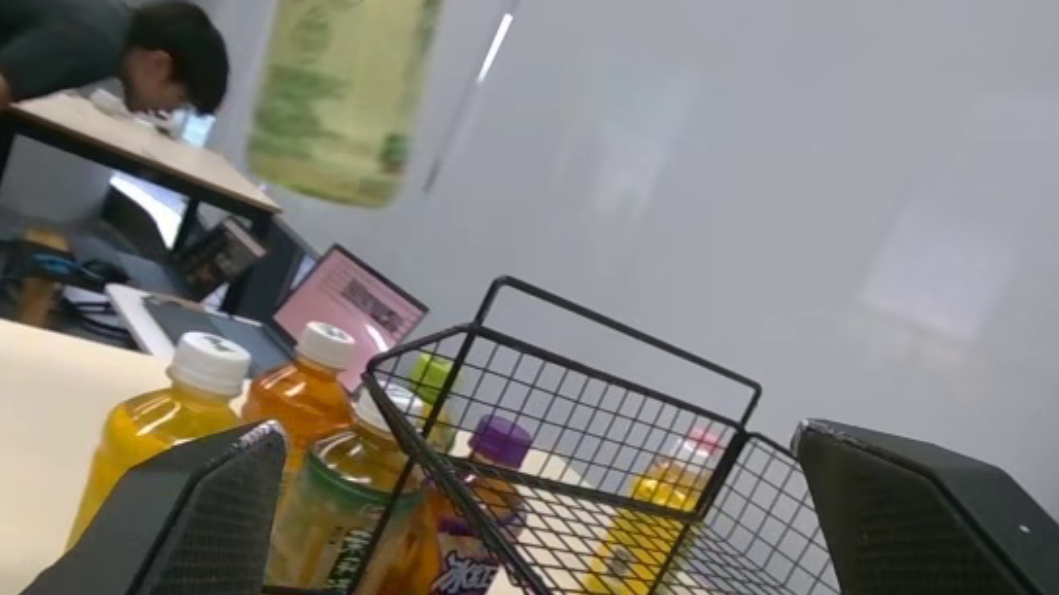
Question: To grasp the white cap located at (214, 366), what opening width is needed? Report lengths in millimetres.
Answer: 29 millimetres.

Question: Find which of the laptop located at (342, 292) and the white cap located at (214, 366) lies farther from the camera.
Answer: The laptop.

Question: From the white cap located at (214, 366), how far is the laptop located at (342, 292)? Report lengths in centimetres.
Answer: 114.7 centimetres.

